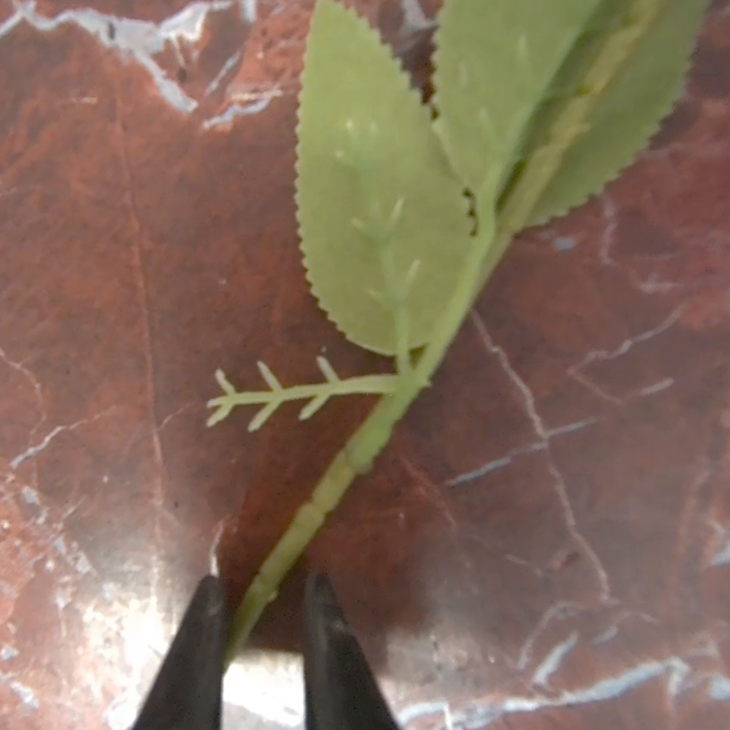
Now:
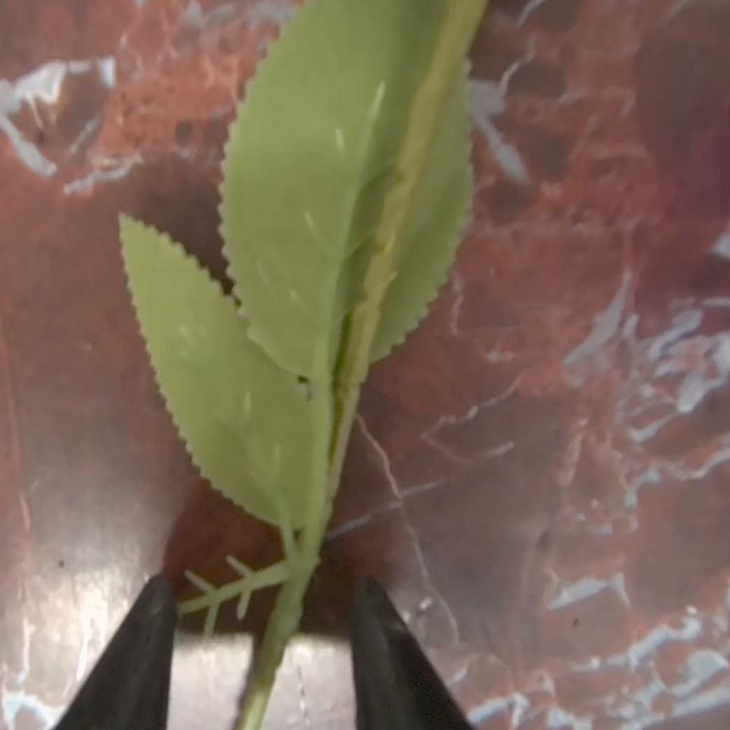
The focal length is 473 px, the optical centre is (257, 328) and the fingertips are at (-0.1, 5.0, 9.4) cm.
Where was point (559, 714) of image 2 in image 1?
[724, 683]
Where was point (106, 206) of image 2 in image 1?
[244, 140]
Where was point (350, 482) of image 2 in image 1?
[489, 418]
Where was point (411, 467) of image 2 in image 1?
[557, 406]
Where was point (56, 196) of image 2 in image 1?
[196, 131]
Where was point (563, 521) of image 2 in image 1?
[728, 467]
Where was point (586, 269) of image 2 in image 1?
out of view
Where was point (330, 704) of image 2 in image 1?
[465, 659]
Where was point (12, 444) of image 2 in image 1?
[146, 378]
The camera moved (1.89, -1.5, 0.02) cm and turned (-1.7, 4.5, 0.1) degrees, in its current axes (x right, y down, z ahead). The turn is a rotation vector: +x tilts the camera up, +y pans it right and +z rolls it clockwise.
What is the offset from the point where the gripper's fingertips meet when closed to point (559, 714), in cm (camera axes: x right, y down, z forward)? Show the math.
In image 1: (724, 683)
Lens distortion: small
With the camera's turn undone = (724, 683) rotated by (1.7, -4.5, -0.1) degrees = (648, 638)
Parallax in x = 648 - 559 = 89 px
Pixels from centre = 648 - 257 = 391 px
Depth = (focal length * move right - pixels from centre * move ahead) / parallax = (473 * 1.89 - 391 * 0.02) / 89 = (893.97 - 7.82) / 89 = 886.15 / 89 = 10.0 cm
Right of the camera ~ 6.4 cm
Down from the camera ~ 7.6 cm
From the fingertips = (right, down, depth) - fingertips = (6.4, 7.6, 10.0) - (-0.1, 5.0, 9.4) = (6.5, 2.6, 0.6) cm
Would the fingertips close on that exact spot? no
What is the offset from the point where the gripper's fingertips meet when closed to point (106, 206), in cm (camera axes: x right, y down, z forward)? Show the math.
In image 1: (244, 140)
Lens distortion: small
With the camera's turn undone = (244, 140) rotated by (1.7, -4.5, -0.1) degrees = (206, 123)
Parallax in x = 206 - 106 = 100 px
Pixels from centre = 206 - 257 = -51 px
Depth = (focal length * move right - pixels from centre * move ahead) / parallax = (473 * 1.89 - (-51) * 0.02) / 100 = (893.97 - (-1.02)) / 100 = 894.99 / 100 = 8.9 cm
Right of the camera = (x - centre x) * depth / focal length = (106 - 257) * 8.9 / 473 = -2.8 cm
Down from the camera = (y - centre y) * depth / focal length = (206 - 328) * 8.9 / 473 = -2.3 cm
From the fingertips = (right, down, depth) - fingertips = (-2.8, -2.3, 8.9) - (-0.1, 5.0, 9.4) = (-2.7, -7.3, -0.5) cm
Would the fingertips close on that exact spot? no
